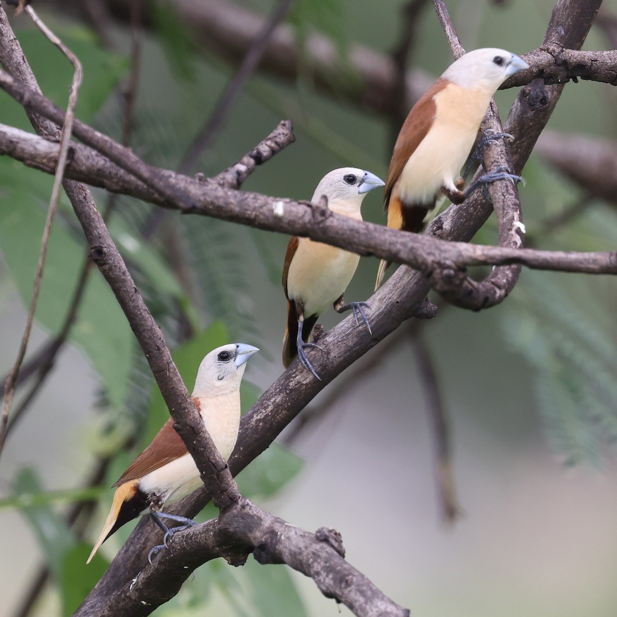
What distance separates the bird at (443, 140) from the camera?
40.5 centimetres.
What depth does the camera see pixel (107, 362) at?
53.7 centimetres.
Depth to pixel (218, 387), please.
47.6 centimetres.
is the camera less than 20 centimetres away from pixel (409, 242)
No.
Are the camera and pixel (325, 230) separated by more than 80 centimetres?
No.
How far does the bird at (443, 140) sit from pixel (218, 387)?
14.8 centimetres.
